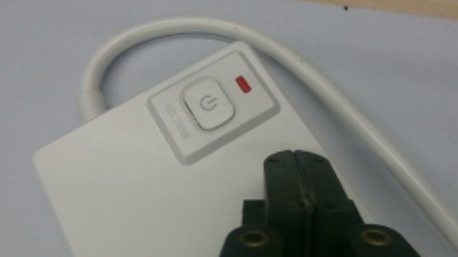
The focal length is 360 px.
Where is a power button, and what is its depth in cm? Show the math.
Location: (206, 101)
Opposite edges: (191, 114), (225, 93)
Size in the image = √((225 − 191)² + (114 − 93)²) = 40 px
True size ≈ 1.3 cm
Depth = focal length × true size / size in the image = 360 × 1.3 / 40 = 11.7 cm
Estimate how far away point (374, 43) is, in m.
0.156
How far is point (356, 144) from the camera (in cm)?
14.1
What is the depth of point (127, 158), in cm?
11.7
